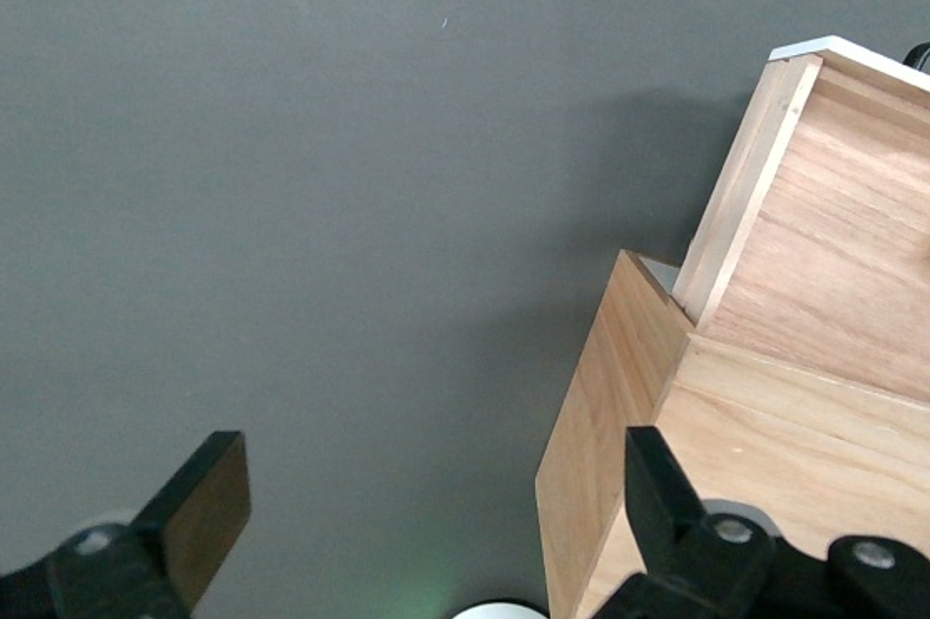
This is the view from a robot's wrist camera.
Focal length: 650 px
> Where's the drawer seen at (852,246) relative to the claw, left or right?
Hmm, right.
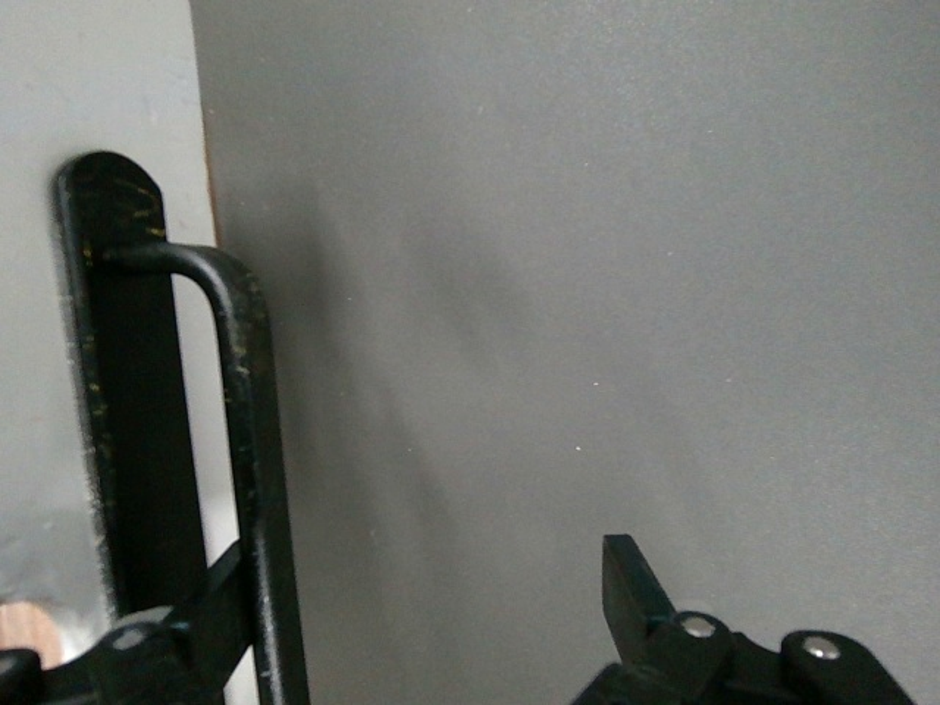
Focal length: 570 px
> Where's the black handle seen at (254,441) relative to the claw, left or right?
Hmm, left.
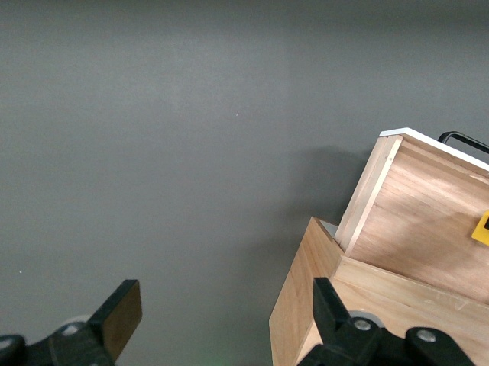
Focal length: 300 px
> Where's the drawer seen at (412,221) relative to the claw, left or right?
Hmm, right.
